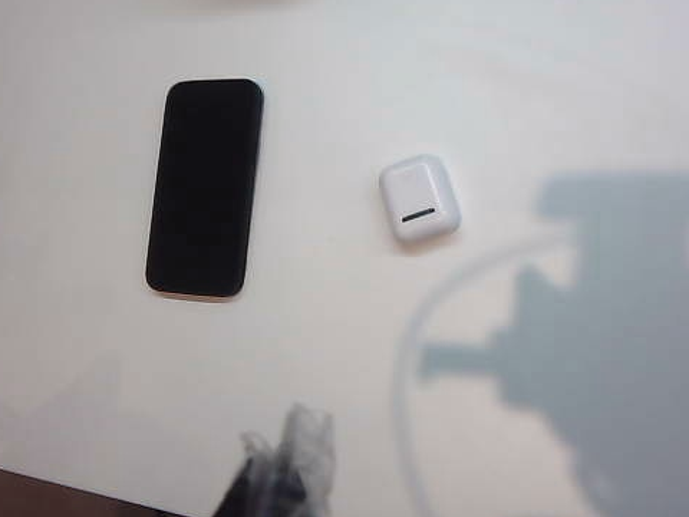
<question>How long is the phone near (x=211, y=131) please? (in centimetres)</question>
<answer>16.3</answer>
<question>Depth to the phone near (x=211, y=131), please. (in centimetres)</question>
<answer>49.3</answer>
